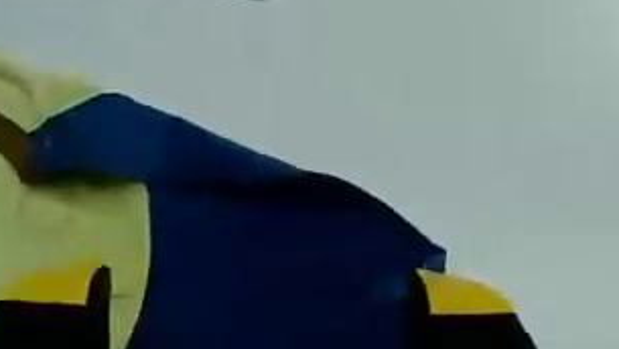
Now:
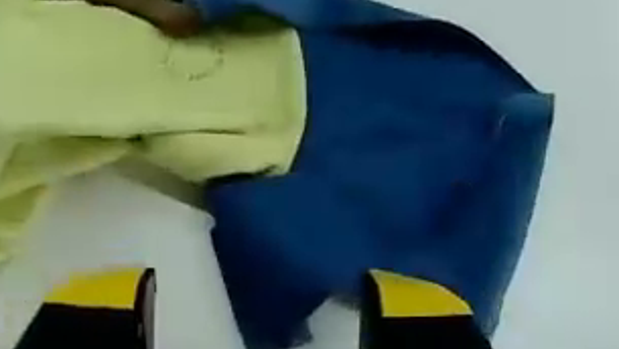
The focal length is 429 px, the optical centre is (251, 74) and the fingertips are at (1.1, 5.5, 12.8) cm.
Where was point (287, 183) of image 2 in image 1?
out of view
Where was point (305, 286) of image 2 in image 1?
out of view
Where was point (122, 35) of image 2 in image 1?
out of view
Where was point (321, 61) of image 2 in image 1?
[170, 223]
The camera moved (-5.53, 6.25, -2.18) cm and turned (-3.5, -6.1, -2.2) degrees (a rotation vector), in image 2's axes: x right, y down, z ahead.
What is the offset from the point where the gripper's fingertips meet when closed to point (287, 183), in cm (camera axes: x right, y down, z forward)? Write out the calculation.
Same point in image 1: out of view, so can't triangulate
Depth ≈ 16.4 cm
Right of the camera = (x - centre x) * depth / focal length = (287 - 251) * 16.4 / 429 = 1.4 cm
Down from the camera = (y - centre y) * depth / focal length = (183 - 74) * 16.4 / 429 = 4.2 cm
Offset = (right, down, depth) - fingertips = (1.4, 4.2, 16.4) - (1.1, 5.5, 12.8) = (0.3, -1.3, 3.6) cm
Is that point where the fingertips would close? no
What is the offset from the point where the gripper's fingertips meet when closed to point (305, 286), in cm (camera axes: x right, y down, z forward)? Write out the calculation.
Same point in image 1: out of view, so can't triangulate
Depth ≈ 13.3 cm
Right of the camera ≈ 1.8 cm
Down from the camera ≈ 7.2 cm
Offset = (right, down, depth) - fingertips = (1.8, 7.2, 13.3) - (1.1, 5.5, 12.8) = (0.7, 1.7, 0.5) cm
Is that point where the fingertips would close? maybe
